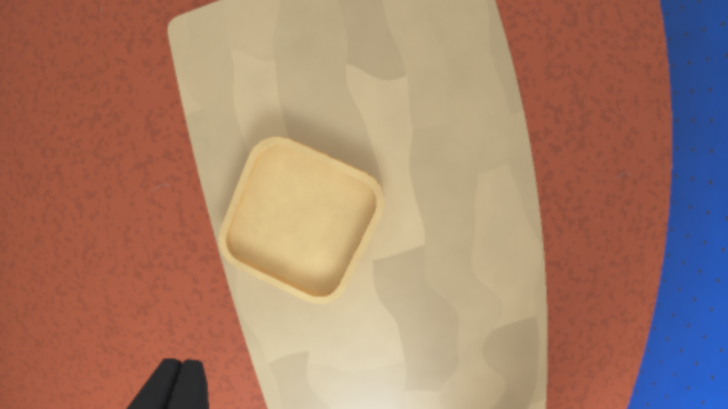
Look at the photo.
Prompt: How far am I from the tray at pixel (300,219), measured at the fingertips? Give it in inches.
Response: ~8 in

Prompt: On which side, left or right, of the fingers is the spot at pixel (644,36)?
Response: Right

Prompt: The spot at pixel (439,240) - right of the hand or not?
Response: Yes

